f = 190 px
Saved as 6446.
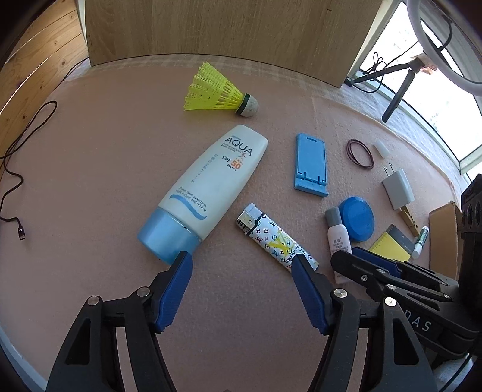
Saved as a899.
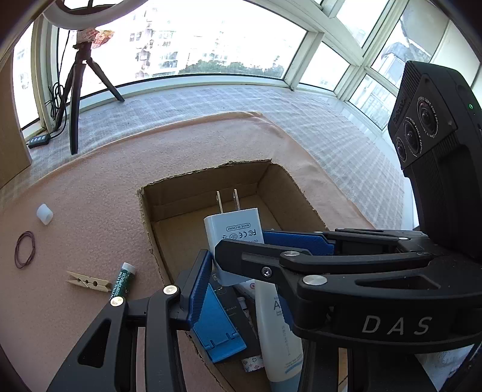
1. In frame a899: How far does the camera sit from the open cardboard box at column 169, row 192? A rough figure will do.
0.18 metres
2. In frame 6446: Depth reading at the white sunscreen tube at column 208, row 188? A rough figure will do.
0.13 metres
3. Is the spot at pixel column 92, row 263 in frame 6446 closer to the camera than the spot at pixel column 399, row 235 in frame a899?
No
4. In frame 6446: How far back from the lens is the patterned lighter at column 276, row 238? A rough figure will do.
0.15 metres
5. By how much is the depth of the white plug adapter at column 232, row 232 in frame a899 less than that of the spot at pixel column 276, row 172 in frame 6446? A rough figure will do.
0.07 metres
